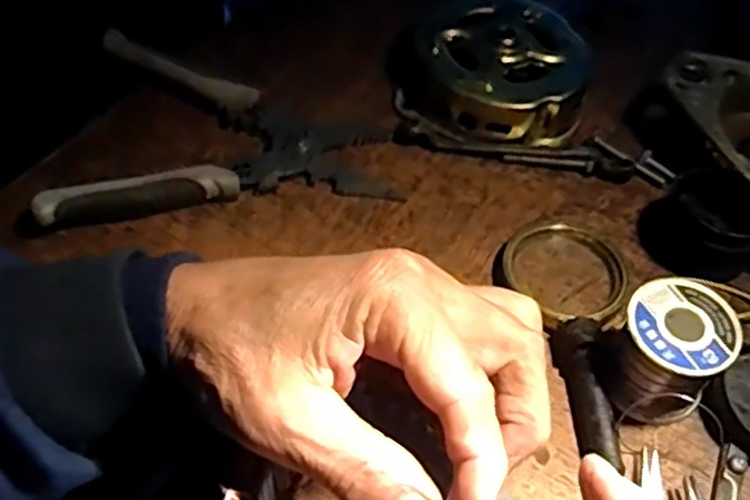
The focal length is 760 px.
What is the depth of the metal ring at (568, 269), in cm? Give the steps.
Endpoints: (493, 278), (628, 278)
Real size ≈ 7.2 cm
Apparent size = 628 - 493 = 135 px
Distance from the camera = focal length · real size / apparent size = 760 · 7.2 / 135 = 40.5 cm
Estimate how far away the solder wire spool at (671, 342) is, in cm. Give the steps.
Endpoints: (671, 277), (671, 424)
Real size ≈ 7.0 cm
Apparent size = 424 - 277 = 147 px
Distance from the camera = focal length · real size / apparent size = 760 · 7.0 / 147 = 36.2 cm
